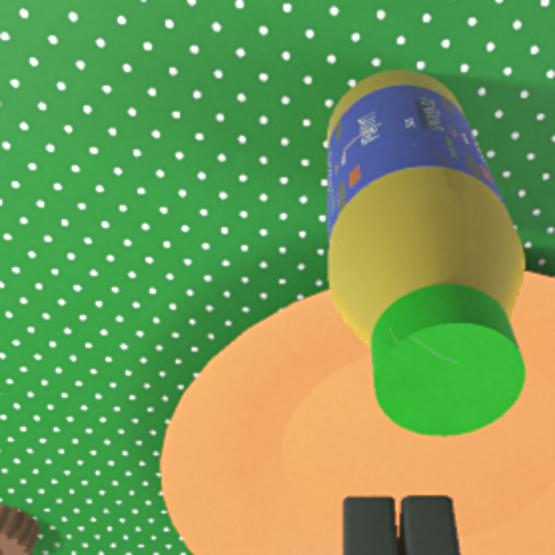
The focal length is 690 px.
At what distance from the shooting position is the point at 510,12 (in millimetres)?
209

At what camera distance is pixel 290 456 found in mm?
317

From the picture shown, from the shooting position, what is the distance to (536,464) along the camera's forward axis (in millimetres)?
313

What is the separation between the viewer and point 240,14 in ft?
0.71

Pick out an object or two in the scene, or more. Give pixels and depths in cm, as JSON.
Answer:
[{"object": "plate", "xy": [508, 480], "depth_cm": 32.0}, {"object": "bottle", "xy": [424, 256], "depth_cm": 14.1}]

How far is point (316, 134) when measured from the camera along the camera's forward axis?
235 millimetres

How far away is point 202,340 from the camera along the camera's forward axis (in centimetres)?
28.7

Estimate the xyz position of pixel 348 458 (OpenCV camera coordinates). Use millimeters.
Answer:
(33, 84, 316)

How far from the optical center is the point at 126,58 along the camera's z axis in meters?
0.23

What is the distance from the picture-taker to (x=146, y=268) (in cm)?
26.9
